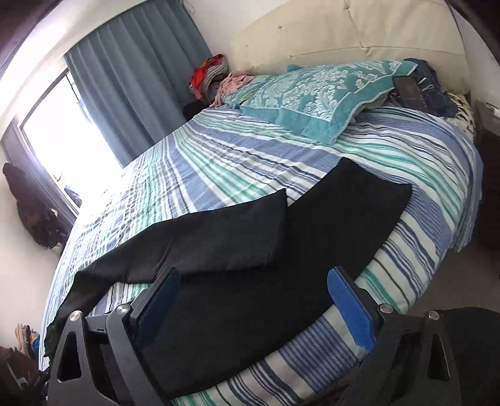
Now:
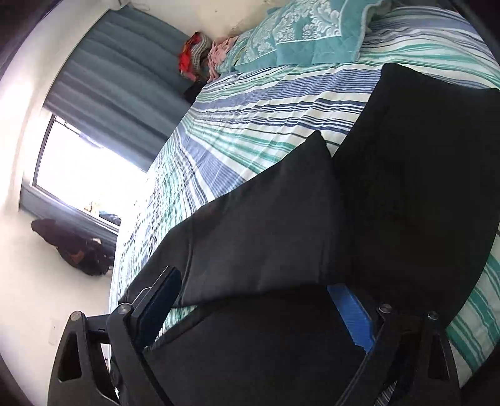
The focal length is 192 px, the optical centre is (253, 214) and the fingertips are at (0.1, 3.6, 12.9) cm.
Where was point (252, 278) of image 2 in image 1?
[223, 264]
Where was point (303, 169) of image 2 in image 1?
[268, 210]
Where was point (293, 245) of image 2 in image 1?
[252, 248]
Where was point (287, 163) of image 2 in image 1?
[259, 203]
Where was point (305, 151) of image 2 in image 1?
[273, 199]
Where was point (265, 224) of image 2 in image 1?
[236, 235]
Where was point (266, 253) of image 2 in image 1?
[236, 251]
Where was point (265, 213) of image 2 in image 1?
[240, 229]
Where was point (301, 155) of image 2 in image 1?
[270, 201]
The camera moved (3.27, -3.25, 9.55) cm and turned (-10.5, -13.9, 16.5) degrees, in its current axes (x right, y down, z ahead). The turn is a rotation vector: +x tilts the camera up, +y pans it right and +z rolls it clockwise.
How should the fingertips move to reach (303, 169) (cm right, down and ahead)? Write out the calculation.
In image 1: (268, 210)
Lens distortion: small
Without the rotation = (268, 210) rotated by (10.5, 13.9, -16.5) degrees = (310, 162)
Parallax in x = 310 − 303 = 7 px, too small to triangulate
Depth by eye ≈ 14.6 cm
Right of the camera ≈ 4.0 cm
Down from the camera ≈ -3.6 cm
From the fingertips = (right, down, depth) − fingertips = (4.0, -3.6, 14.6) − (0.1, 3.6, 12.9) = (3.9, -7.2, 1.7) cm
Between the fingers? no
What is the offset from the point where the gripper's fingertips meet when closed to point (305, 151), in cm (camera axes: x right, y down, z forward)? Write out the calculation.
In image 1: (273, 199)
Lens distortion: small
Without the rotation = (273, 199) rotated by (10.5, 13.9, -16.5) degrees = (312, 148)
Parallax in x = 312 − 305 = 7 px, too small to triangulate
Depth by eye ≈ 15.5 cm
Right of the camera ≈ 4.5 cm
Down from the camera ≈ -5.4 cm
From the fingertips = (right, down, depth) − fingertips = (4.5, -5.4, 15.5) − (0.1, 3.6, 12.9) = (4.4, -9.0, 2.6) cm
Between the fingers? no
